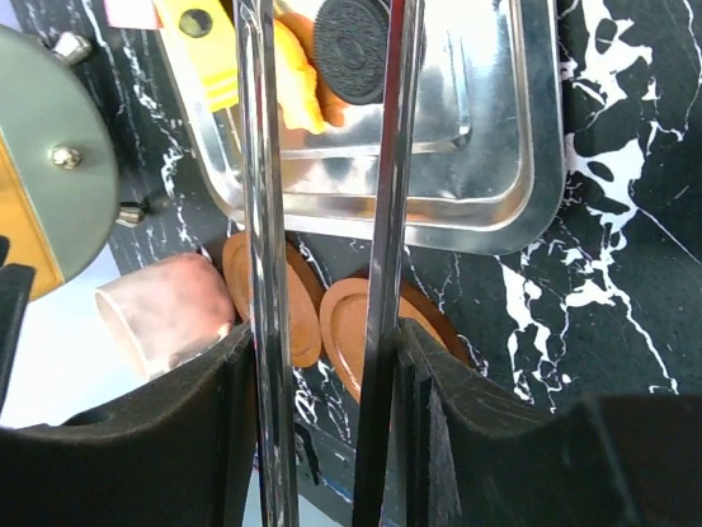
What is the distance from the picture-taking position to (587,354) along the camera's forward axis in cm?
20.4

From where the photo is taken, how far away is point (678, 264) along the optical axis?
0.164m

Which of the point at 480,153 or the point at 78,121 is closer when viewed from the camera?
the point at 480,153

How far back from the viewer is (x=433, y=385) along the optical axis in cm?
9.0

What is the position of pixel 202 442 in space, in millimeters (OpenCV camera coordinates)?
(-24, 29, 80)

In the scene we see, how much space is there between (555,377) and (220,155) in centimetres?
25.2

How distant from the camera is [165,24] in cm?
26.2

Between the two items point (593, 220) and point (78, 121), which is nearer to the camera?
point (593, 220)

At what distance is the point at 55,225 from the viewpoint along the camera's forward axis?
42.3 cm

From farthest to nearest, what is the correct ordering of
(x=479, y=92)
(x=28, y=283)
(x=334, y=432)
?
(x=334, y=432) > (x=28, y=283) > (x=479, y=92)

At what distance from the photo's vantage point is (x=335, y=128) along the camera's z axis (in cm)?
25.3

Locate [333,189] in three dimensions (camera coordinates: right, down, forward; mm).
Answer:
(-10, -40, 275)

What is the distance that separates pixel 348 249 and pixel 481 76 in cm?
13.0

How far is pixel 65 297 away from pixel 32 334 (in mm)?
59

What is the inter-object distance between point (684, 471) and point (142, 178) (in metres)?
0.497

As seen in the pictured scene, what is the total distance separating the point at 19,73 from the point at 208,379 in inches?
15.61

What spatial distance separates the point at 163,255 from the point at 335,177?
12.15 inches

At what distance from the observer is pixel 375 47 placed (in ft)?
0.657

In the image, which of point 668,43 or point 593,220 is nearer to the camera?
point 668,43

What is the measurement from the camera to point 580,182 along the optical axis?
0.580ft

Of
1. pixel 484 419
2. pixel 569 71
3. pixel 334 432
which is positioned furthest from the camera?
pixel 334 432

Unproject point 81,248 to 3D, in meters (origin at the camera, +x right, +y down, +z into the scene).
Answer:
(-0.240, -0.014, 0.444)

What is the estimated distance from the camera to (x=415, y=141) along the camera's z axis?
221 millimetres
